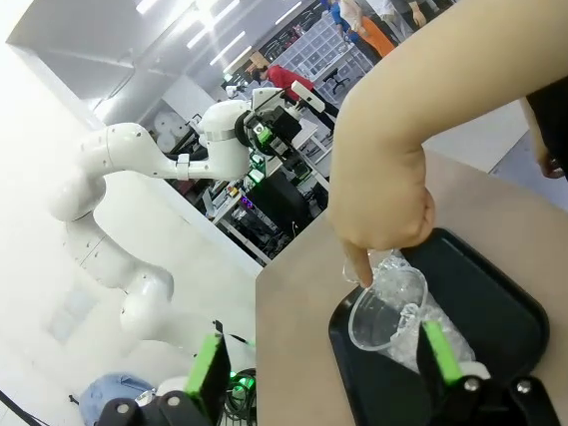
From the camera, how far is the surface at <410, 12>? Answer: 2.91 m
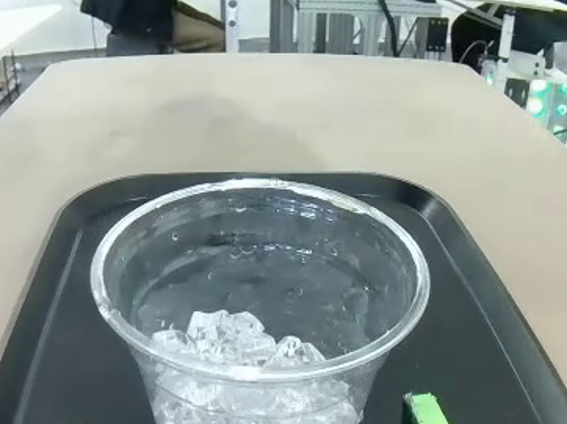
From the camera, how far is the surface at <530, 169>? Answer: 0.49 m
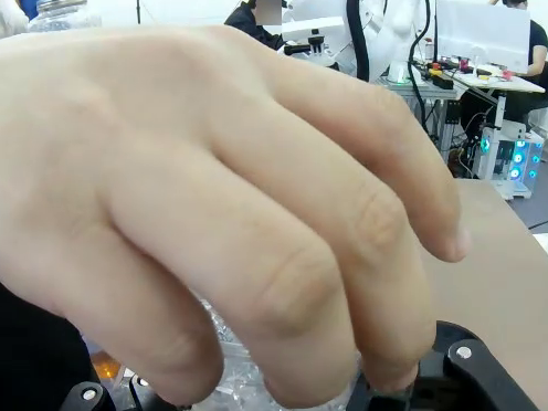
From the camera, how far is the surface at <412, 340>? Answer: 0.09 m
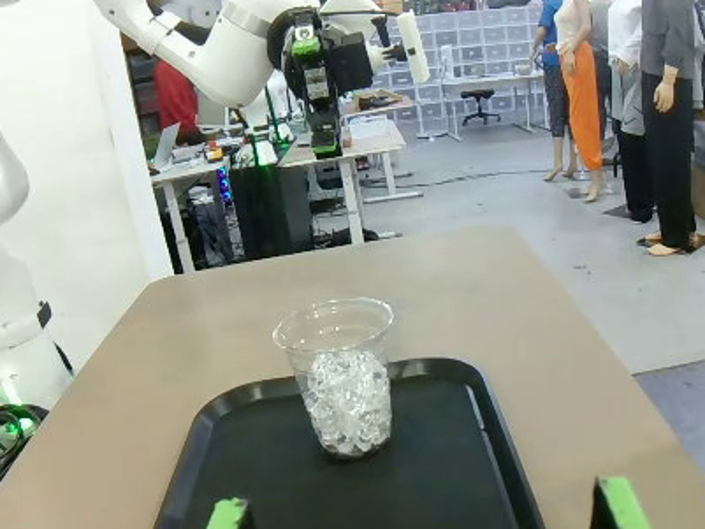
From the camera, how far is the surface at <225, 222>? Answer: 3.75 m
